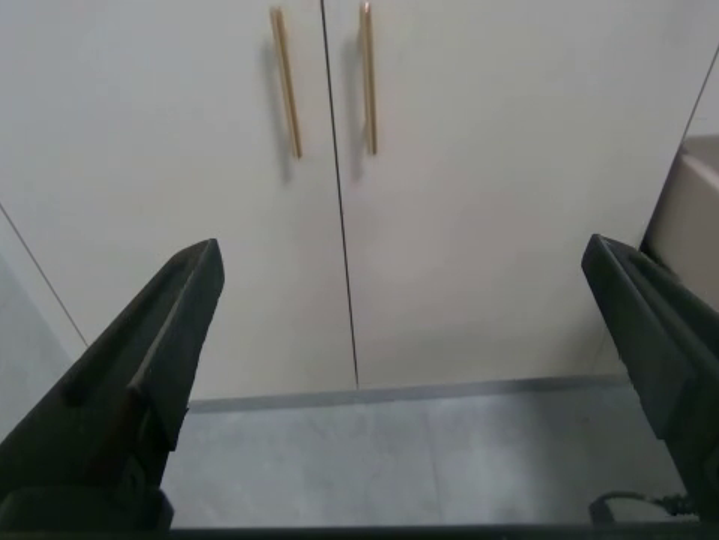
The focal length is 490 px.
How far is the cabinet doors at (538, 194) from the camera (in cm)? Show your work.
Physical span ≈ 40.7 cm
Edges: (342, 194), (658, 194)
Span in the image = 658 − 342 = 316 px
Distance from the camera = focal length × physical span / span in the image = 490 × 40.7 / 316 = 63.1 cm
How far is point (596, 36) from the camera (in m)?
0.498
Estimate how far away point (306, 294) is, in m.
0.707
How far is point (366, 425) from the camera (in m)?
0.928
